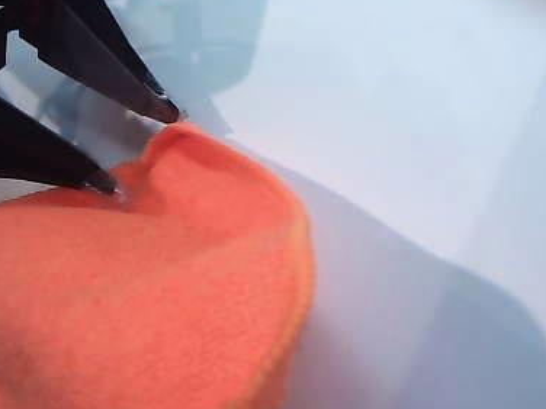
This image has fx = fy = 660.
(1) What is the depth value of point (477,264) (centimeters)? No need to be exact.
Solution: 26 cm
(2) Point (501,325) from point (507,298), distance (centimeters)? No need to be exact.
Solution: 1 cm
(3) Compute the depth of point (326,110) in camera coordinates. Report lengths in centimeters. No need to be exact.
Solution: 30 cm
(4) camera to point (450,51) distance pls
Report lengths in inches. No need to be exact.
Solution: 11 in
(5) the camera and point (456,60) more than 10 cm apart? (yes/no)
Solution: yes
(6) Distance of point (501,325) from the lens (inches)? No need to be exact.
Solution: 10 in
